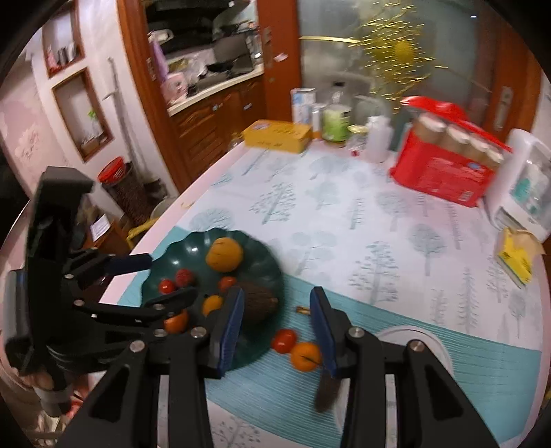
1. Estimate how far from the lens the spot at pixel (206, 355) is.
A. 3.6 cm
B. 6.5 cm
C. 2.0 cm
D. 11.8 cm
B. 6.5 cm
2. Judge whether the spot at pixel (255, 326) lies more than 10 cm away from the camera.
A. No
B. Yes
B. Yes
3. how far away is the spot at pixel (387, 282) from the camera in this shot
A. 30.2 cm
B. 17.6 cm
C. 52.0 cm
D. 89.5 cm
A. 30.2 cm
4. Guess how far the spot at pixel (373, 110) is from the lens.
A. 47.2 cm
B. 88.1 cm
C. 307.1 cm
D. 164.5 cm
A. 47.2 cm
5. Is the spot at pixel (189, 344) set back farther from the camera than the spot at pixel (210, 298)?
A. No
B. Yes
A. No
6. How far do you reckon the spot at pixel (387, 282) is from the spot at pixel (189, 344)?
A. 32.0 cm
B. 66.2 cm
C. 7.4 cm
D. 15.4 cm
A. 32.0 cm
